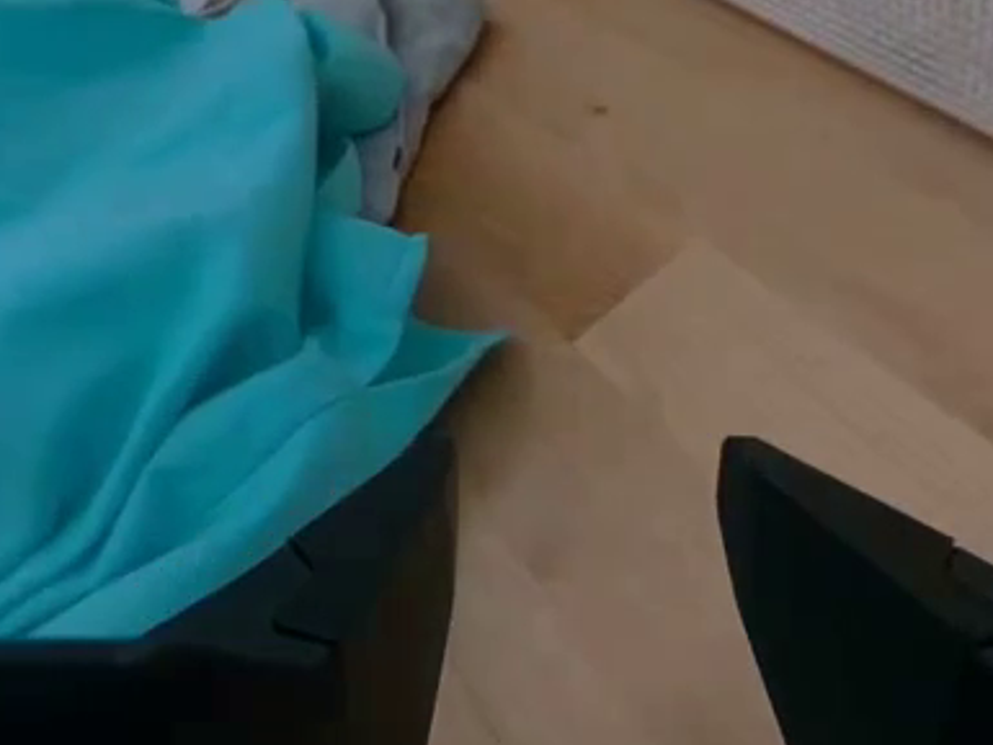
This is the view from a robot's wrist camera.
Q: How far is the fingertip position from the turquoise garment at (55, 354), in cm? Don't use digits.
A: Thirteen centimetres.
